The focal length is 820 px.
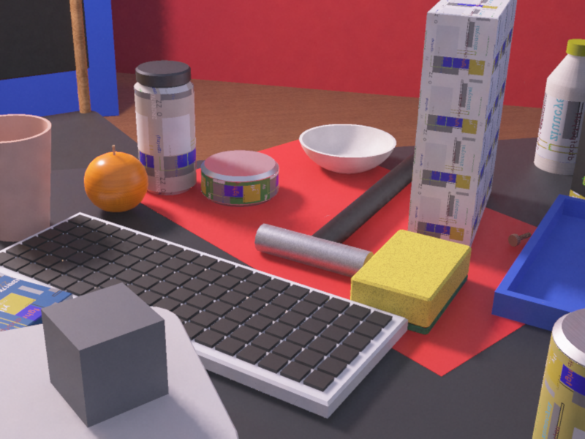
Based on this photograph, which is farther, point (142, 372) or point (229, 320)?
point (229, 320)

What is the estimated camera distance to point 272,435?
1.788ft

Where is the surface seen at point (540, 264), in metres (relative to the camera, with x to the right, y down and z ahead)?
(0.230, 0.042, 0.762)

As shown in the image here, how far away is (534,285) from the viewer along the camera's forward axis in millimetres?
726

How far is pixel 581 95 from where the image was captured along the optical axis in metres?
0.93

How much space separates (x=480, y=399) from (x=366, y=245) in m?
0.24

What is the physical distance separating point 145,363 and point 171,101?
0.47 meters

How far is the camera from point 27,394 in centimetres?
44.1

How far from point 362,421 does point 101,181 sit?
0.39m

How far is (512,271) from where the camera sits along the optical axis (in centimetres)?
70.9

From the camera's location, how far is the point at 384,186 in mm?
866

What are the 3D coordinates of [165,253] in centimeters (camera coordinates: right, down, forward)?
(-11.4, 3.1, 73.9)

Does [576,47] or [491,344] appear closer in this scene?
[491,344]

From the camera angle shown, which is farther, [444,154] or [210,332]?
[444,154]

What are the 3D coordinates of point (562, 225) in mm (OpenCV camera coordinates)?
(276, 6, 839)

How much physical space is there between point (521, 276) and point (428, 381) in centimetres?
17.8

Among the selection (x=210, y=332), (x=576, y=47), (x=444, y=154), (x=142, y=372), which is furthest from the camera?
(x=576, y=47)

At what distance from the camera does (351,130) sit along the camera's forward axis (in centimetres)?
102.0

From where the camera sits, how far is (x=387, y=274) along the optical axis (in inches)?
26.59

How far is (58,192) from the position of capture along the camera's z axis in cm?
89.8

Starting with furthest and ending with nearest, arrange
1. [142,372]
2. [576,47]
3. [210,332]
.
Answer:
[576,47]
[210,332]
[142,372]

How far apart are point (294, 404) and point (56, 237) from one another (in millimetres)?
315

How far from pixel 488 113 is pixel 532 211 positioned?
179 millimetres
